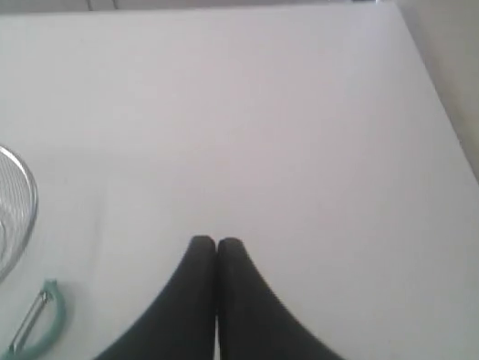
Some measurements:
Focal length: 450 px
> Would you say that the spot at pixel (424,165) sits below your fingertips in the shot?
no
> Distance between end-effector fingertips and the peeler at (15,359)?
32.6 cm
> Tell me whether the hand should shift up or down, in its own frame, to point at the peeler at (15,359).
down
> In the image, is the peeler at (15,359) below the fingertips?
yes
